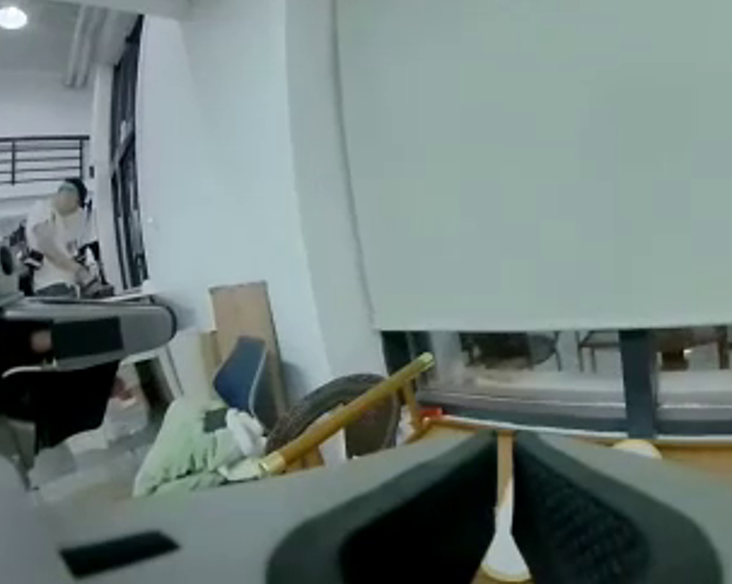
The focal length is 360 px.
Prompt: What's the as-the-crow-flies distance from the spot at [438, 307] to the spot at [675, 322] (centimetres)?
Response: approximately 70.1 centimetres

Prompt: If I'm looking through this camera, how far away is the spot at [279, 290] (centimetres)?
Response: approximately 146.2 centimetres

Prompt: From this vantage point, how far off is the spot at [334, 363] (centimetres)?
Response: approximately 132.3 centimetres

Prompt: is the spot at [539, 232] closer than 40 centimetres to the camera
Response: no

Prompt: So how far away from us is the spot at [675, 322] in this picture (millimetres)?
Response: approximately 637 millimetres

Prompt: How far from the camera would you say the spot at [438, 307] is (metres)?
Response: approximately 1.155 metres

